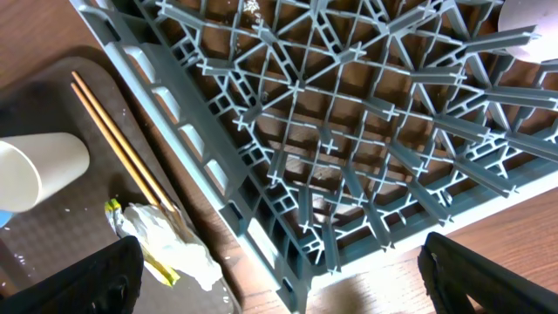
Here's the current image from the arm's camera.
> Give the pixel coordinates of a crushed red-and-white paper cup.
No crushed red-and-white paper cup in this image
